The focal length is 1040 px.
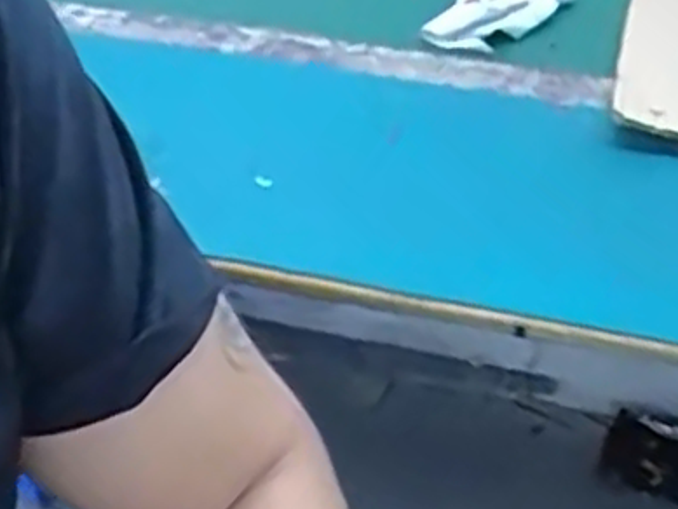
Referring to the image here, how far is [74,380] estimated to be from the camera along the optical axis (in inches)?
12.29

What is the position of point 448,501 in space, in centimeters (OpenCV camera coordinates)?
(15.8, 35.5, 147.6)

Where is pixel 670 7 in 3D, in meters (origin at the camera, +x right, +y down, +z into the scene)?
(0.305, -0.227, 0.954)

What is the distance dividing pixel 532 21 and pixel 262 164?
0.286 metres

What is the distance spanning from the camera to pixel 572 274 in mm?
775

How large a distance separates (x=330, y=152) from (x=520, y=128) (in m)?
0.211

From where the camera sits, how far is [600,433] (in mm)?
1436

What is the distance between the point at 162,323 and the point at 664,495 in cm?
118.2

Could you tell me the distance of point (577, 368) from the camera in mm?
1376

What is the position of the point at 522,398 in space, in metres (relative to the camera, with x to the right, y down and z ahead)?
(0.262, 0.206, 1.471)

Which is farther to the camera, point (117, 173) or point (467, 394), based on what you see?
point (467, 394)

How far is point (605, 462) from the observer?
141.3cm

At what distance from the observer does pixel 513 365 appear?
4.698 ft

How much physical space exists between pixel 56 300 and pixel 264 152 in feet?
2.110

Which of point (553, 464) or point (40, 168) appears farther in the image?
point (553, 464)

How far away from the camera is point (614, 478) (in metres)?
1.402

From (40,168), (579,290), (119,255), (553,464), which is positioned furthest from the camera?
(553,464)

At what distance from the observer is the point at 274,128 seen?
36.54 inches

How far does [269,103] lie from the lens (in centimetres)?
92.9

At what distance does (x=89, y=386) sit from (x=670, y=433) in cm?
120.9

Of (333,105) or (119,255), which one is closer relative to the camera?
(119,255)

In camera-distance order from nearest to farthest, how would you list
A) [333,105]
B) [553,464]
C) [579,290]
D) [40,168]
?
1. [40,168]
2. [579,290]
3. [333,105]
4. [553,464]
